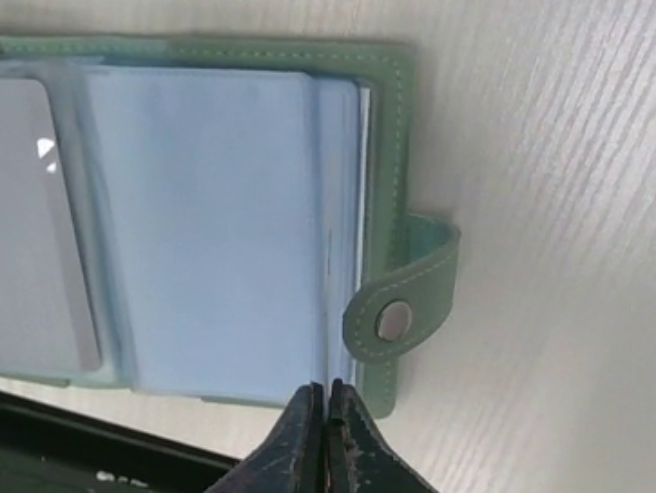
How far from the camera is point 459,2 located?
16.0 centimetres

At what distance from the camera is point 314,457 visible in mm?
101

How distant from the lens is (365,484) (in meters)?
0.09

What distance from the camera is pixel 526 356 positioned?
7.59 inches

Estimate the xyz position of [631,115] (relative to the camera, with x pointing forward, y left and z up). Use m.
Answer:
(0.163, -0.070, 0.030)

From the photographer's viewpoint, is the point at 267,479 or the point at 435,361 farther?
the point at 435,361

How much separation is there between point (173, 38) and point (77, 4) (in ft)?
0.08

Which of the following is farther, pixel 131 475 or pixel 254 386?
pixel 131 475

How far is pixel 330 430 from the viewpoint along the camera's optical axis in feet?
0.38

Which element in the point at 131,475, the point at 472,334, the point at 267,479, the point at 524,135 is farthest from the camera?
the point at 131,475

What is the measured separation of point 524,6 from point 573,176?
0.135 ft

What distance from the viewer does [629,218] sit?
173 mm

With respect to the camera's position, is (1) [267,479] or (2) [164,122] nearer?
(1) [267,479]

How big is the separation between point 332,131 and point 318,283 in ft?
0.13

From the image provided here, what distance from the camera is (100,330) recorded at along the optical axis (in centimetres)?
20.4

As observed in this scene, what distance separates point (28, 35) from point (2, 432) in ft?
0.44

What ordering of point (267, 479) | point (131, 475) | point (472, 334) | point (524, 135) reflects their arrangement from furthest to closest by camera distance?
point (131, 475) → point (472, 334) → point (524, 135) → point (267, 479)

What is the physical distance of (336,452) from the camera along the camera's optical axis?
0.10m

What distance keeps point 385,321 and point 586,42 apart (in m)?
0.08

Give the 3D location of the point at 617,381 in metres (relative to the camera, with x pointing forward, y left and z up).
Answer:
(0.191, -0.080, -0.037)

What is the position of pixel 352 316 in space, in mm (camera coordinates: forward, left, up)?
(152, -5, -15)

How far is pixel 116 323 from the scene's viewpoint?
202 mm
